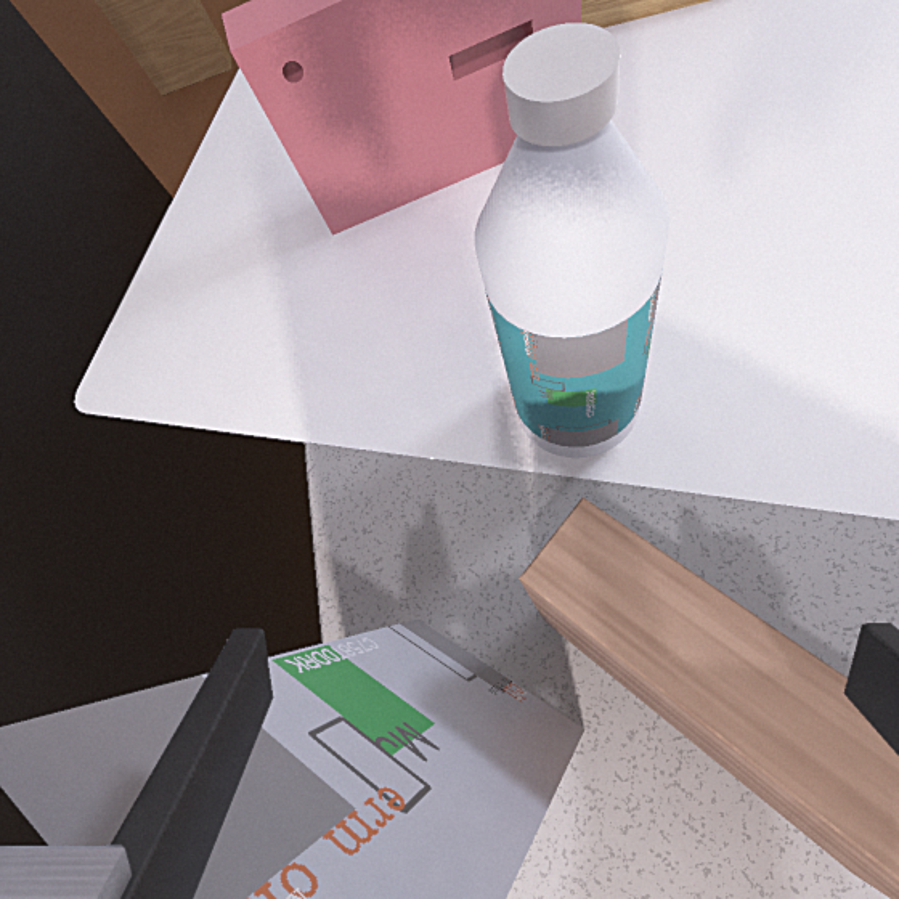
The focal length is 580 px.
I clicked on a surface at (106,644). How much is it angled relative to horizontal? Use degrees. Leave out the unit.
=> 90
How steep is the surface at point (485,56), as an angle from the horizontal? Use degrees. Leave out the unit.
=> 1
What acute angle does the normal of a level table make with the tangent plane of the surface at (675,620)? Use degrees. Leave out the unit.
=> 90
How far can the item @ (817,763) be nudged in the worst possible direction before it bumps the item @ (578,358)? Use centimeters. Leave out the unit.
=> 5.8
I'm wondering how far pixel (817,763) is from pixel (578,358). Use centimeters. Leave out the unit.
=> 14.2
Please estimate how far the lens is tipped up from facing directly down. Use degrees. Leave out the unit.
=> 27
